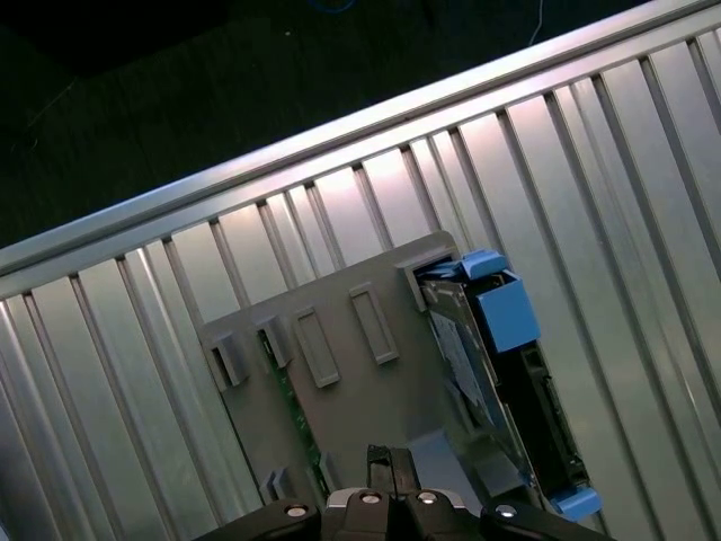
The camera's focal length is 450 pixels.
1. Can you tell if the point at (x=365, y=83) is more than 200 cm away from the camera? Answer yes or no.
no
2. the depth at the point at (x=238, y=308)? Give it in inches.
13.4 in
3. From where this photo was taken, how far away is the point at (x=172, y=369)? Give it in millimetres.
342 mm
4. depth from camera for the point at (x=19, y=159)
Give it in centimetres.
112.8 cm
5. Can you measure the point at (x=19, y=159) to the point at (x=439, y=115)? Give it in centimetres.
123.5 cm
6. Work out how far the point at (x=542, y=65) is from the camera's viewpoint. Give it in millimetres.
341 mm
